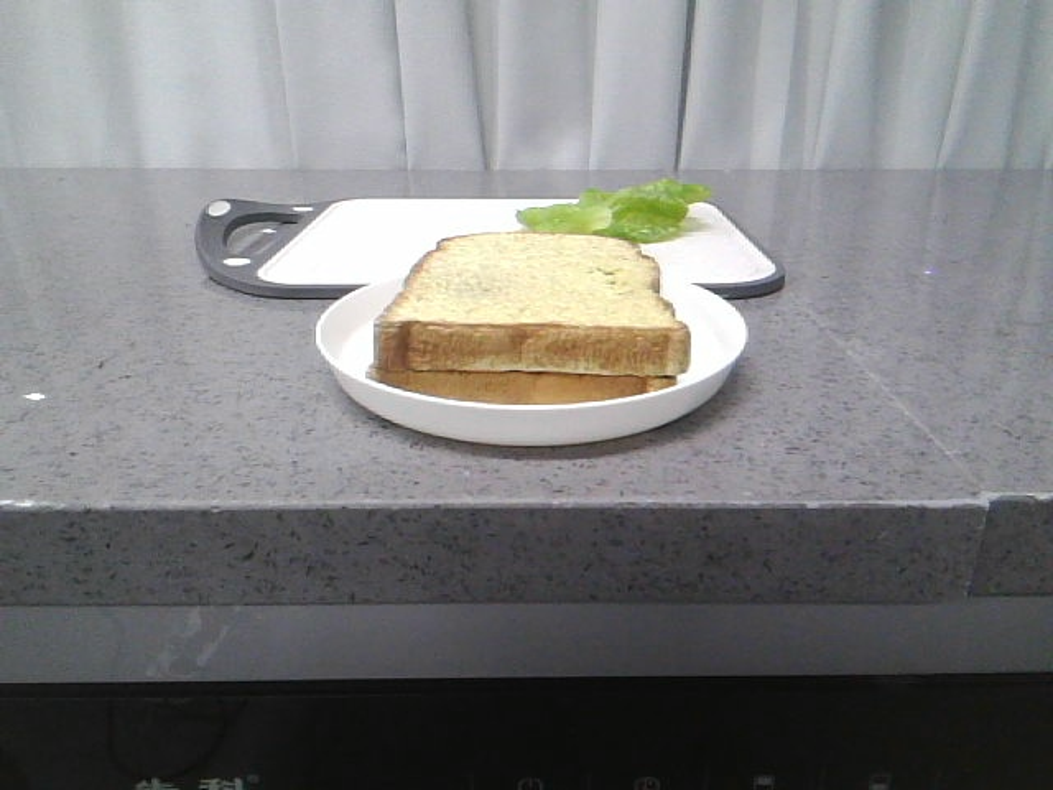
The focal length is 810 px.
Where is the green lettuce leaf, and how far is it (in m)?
(640, 213), 0.545 m
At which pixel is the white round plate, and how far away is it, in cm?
(351, 326), 37.8 cm
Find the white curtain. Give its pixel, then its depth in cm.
(86, 84), 81.9 cm
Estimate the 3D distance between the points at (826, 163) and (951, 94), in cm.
13.7
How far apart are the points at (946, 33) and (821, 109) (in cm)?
15.2
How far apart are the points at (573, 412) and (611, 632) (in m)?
0.091
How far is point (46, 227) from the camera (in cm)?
86.8
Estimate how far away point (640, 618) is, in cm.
30.2
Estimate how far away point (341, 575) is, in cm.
26.9
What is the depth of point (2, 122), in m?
0.826
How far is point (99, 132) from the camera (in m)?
0.834
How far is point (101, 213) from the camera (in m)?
0.866
